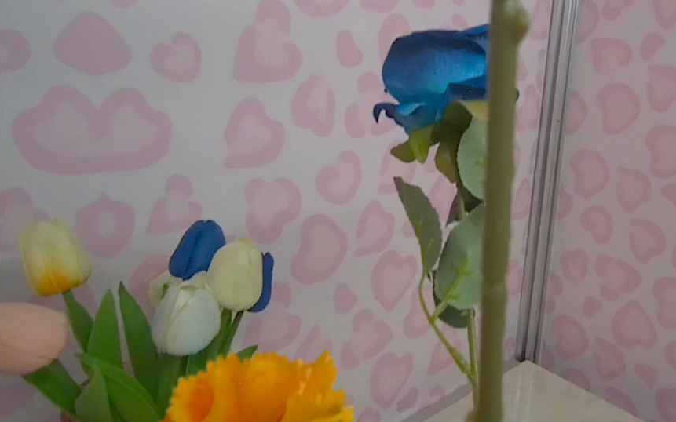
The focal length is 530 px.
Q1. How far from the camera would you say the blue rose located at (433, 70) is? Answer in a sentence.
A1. From the lens, the blue rose located at (433, 70) is about 233mm away.

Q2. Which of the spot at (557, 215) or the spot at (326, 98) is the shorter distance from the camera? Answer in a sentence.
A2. Comparing how far the spot at (557, 215) and the spot at (326, 98) are from the camera, the nearer is the spot at (326, 98).

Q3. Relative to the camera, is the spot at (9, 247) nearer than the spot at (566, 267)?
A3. Yes

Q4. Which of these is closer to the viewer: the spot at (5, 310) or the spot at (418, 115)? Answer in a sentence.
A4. Between the spot at (5, 310) and the spot at (418, 115), the one closer to the camera is the spot at (418, 115).

